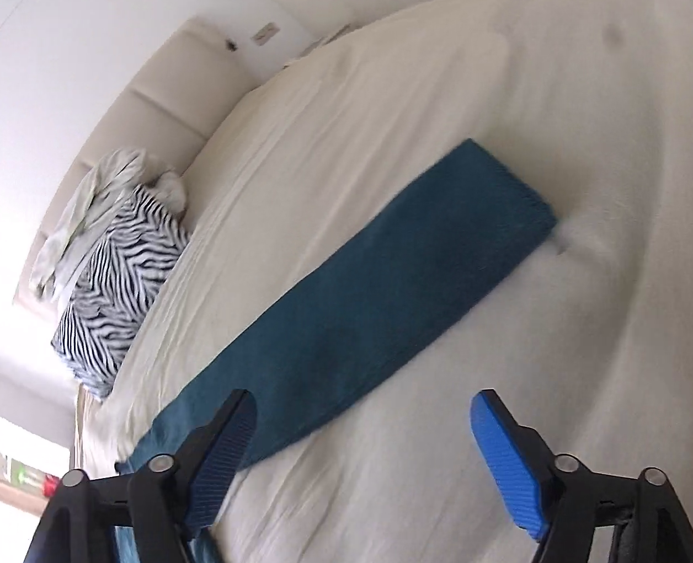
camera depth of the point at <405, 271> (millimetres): 206
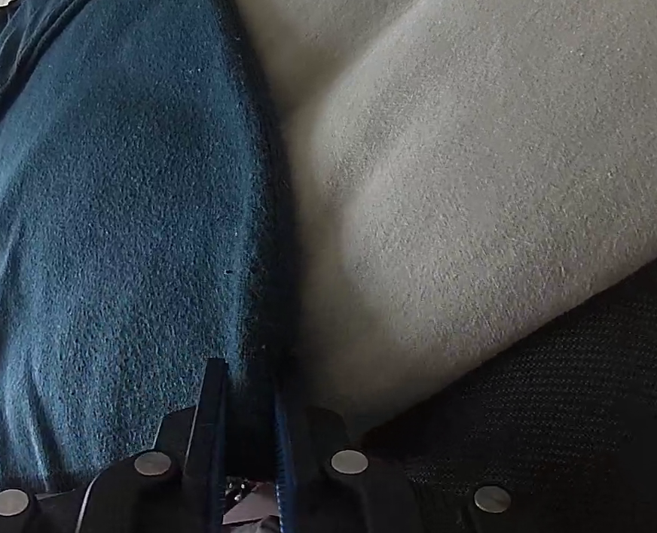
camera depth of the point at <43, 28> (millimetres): 316
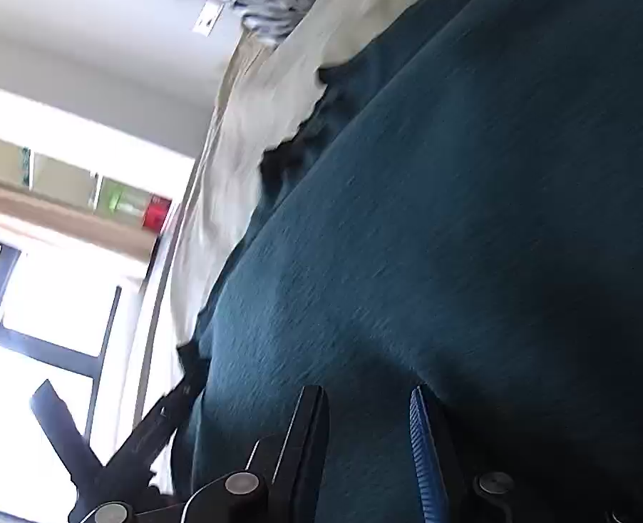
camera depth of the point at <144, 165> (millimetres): 2117
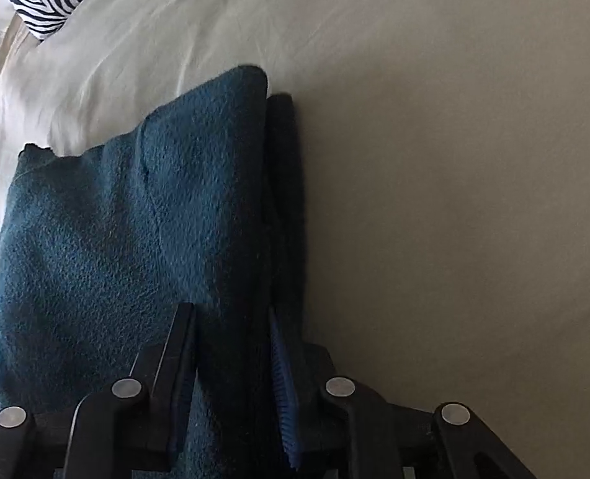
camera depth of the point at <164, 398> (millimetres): 76
